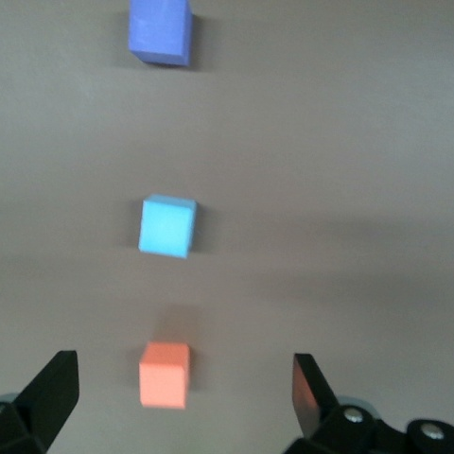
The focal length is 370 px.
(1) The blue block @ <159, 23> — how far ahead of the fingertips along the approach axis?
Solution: 25.1 cm
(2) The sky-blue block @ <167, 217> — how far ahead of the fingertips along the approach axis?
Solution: 29.3 cm
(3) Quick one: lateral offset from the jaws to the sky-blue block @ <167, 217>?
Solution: Left by 4.2 cm
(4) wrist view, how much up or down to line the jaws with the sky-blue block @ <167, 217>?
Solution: Up by 4.0 cm
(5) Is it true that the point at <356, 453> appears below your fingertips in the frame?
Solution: Yes
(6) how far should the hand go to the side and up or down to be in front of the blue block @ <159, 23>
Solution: Left by 4.4 cm; up by 24.9 cm
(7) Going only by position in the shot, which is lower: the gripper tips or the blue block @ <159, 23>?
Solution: The gripper tips
